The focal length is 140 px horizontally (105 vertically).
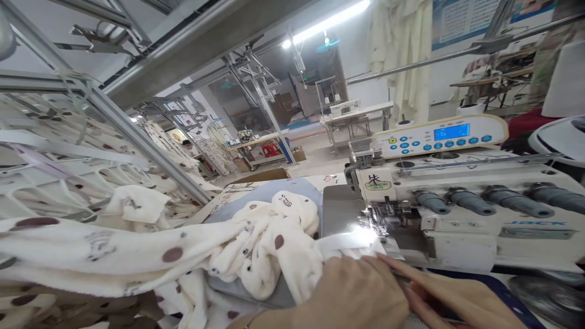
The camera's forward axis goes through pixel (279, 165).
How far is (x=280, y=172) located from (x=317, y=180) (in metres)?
0.639

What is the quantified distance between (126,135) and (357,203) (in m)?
0.842

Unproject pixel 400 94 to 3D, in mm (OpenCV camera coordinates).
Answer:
(675, -525, 804)

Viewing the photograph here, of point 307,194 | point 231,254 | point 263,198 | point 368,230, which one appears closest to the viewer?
point 368,230

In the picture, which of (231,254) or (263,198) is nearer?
(231,254)

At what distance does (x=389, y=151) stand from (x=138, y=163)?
60.9 cm

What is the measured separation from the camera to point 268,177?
1203 mm

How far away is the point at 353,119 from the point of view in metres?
2.265

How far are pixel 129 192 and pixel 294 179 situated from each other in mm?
574

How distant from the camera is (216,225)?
1.162 feet

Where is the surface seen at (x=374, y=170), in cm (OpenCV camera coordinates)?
(13.9, 1.1, 21.3)

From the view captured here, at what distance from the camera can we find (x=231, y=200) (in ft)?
2.309

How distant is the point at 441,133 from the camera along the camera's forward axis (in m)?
0.223

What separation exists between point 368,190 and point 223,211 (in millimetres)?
608

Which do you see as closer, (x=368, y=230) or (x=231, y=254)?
(x=368, y=230)

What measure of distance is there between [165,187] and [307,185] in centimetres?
66.3

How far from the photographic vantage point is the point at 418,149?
242 mm

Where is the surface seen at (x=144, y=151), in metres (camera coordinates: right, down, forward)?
(-0.574, -0.074, 0.606)

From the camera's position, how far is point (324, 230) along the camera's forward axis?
28.7 cm

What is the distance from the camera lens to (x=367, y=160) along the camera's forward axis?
0.672 feet

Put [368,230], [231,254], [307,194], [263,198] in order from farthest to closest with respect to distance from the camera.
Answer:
1. [263,198]
2. [307,194]
3. [231,254]
4. [368,230]

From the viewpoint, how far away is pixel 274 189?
687 mm

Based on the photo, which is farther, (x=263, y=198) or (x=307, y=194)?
(x=263, y=198)
